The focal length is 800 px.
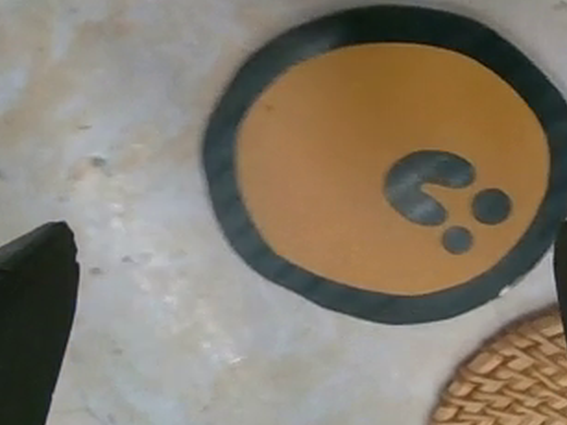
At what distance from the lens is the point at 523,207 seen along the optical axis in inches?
7.58

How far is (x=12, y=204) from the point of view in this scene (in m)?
0.221

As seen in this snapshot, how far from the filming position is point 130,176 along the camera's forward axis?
21.1 centimetres

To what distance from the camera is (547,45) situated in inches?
6.93

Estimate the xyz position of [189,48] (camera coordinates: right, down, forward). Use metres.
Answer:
(-0.023, -0.040, 0.193)

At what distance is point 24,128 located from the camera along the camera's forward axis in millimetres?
211

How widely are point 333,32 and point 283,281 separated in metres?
0.069

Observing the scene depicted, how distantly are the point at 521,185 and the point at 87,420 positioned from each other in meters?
0.145

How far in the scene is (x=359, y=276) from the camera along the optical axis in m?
0.209

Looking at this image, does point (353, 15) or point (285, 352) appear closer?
point (353, 15)

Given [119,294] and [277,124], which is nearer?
[277,124]

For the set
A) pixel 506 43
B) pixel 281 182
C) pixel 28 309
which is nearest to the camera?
pixel 28 309

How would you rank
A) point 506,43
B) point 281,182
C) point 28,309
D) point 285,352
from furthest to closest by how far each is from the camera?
1. point 285,352
2. point 281,182
3. point 506,43
4. point 28,309

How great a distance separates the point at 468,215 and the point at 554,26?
5.0 cm

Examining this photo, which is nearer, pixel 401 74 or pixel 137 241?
pixel 401 74

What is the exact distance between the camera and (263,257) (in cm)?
21.3

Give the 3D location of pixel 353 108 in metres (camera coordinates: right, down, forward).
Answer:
(0.017, -0.025, 0.190)

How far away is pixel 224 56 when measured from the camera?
192 millimetres

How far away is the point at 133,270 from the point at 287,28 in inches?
3.17

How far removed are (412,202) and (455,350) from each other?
0.044m

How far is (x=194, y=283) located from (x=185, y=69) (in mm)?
60

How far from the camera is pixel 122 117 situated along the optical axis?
0.204 metres

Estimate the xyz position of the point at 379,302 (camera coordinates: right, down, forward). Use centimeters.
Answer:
(2.5, 2.3, 21.1)
